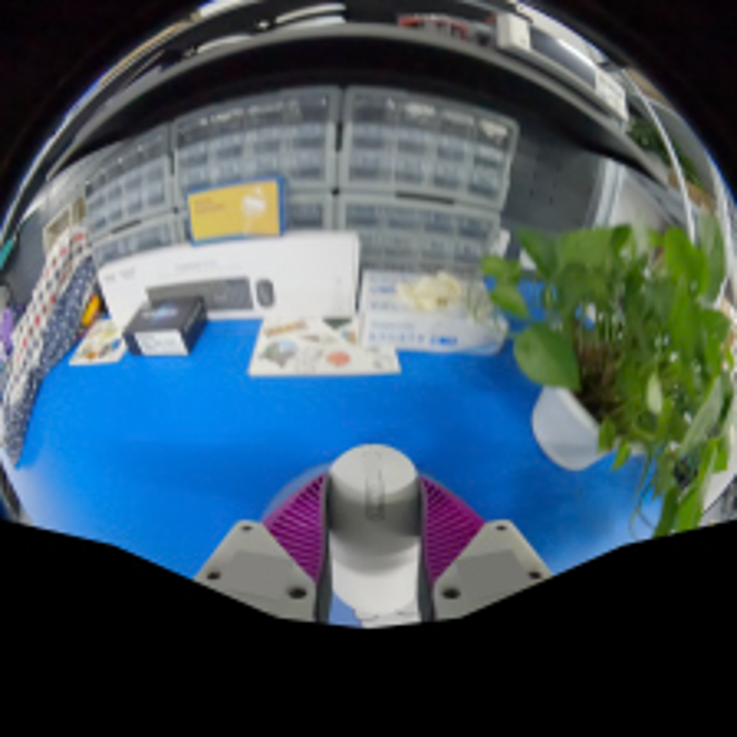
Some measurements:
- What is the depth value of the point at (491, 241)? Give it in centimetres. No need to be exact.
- 45 cm
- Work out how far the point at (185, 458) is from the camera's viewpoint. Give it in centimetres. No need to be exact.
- 27 cm
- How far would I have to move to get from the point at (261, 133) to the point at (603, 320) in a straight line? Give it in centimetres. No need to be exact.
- 54 cm
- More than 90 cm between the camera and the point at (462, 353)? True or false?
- false
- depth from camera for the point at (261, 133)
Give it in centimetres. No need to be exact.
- 29 cm
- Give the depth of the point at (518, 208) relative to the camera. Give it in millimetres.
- 533 mm
